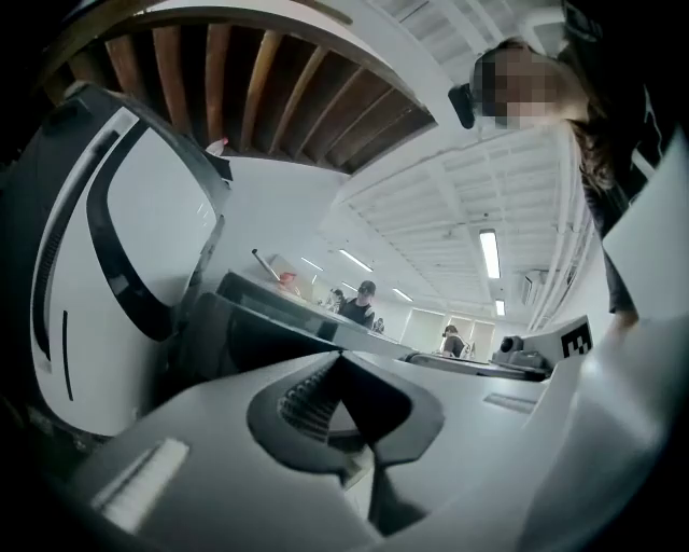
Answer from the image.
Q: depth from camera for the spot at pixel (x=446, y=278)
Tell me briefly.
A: Looks like 3.93 m.
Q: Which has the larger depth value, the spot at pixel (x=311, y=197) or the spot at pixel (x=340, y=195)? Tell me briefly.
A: The spot at pixel (x=340, y=195) lies farther out.
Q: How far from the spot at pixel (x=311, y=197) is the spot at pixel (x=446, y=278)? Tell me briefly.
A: Best guess: 3.93 m.
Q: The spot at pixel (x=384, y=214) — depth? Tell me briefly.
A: Somewhere near 2.77 m.
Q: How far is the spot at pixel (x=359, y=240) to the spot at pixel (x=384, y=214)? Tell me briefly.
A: roughly 1.25 m
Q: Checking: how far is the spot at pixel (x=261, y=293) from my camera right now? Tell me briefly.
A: That's 0.23 m.
